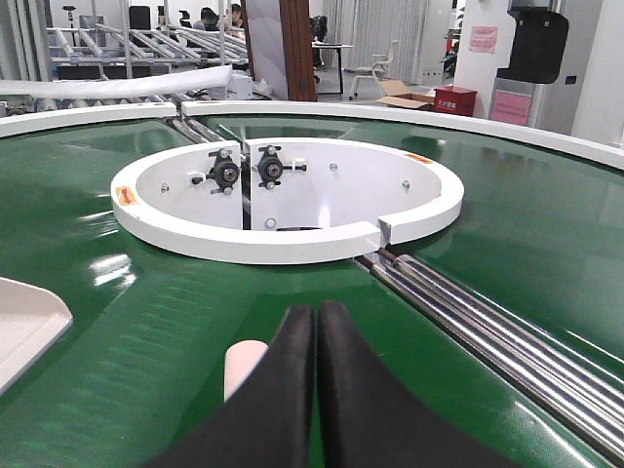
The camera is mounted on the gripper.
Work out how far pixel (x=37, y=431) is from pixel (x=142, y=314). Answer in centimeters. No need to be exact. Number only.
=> 17
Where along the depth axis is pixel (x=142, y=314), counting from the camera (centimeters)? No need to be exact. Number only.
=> 54
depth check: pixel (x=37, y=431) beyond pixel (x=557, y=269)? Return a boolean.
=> false
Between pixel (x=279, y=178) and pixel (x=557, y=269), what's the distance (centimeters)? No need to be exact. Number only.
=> 66
